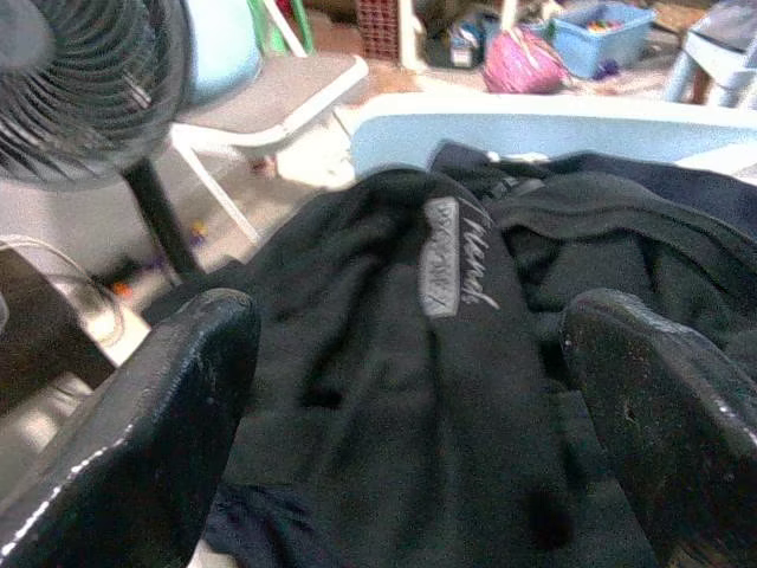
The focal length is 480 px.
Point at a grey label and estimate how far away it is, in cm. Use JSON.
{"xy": [455, 253], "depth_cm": 21.4}
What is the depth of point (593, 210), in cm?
21.1
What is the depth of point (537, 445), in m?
0.156
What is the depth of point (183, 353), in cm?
6.9
